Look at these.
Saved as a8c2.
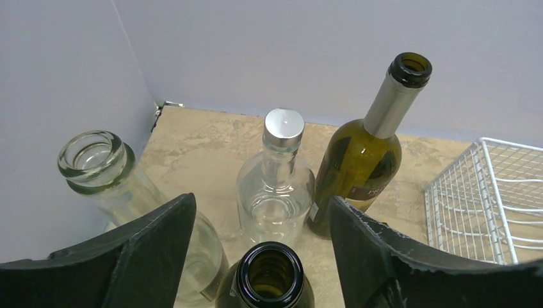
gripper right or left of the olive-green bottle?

Left.

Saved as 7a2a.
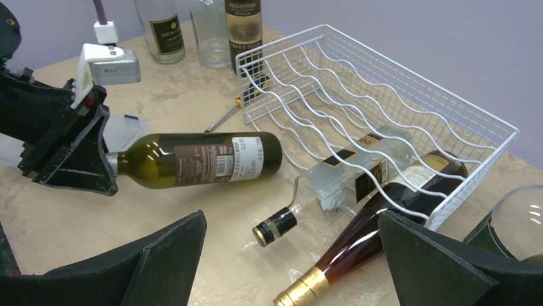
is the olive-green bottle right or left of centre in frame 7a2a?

Left.

